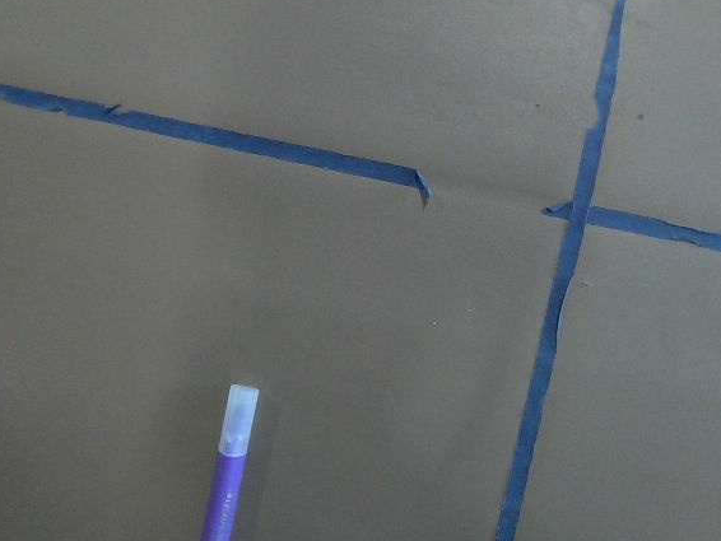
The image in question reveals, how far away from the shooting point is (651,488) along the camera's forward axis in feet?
1.023

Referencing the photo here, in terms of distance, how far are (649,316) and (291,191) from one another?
20.6 centimetres

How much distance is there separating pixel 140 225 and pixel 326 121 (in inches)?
4.75

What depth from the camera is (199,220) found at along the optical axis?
0.334 m

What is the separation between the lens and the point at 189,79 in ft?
1.098

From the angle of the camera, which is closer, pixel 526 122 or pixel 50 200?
pixel 526 122

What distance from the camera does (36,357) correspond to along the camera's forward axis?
341mm

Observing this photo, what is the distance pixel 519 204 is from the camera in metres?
0.319

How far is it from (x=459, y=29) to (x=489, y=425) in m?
0.218

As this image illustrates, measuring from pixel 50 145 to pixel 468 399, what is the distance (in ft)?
0.907

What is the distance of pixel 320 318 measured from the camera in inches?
12.90

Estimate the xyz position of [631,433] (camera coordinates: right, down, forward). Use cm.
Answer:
(14.5, 8.7, 31.3)

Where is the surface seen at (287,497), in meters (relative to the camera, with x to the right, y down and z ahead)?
(-0.040, 0.125, 0.328)

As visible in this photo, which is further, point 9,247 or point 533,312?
point 9,247

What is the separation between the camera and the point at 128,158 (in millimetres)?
337

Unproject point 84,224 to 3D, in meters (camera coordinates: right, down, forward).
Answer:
(-0.157, -0.026, 0.339)

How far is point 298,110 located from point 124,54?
0.106 m

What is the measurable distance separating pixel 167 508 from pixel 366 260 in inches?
7.01

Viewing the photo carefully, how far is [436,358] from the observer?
12.68 inches

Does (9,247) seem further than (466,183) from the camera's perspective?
Yes

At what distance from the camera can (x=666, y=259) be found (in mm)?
313
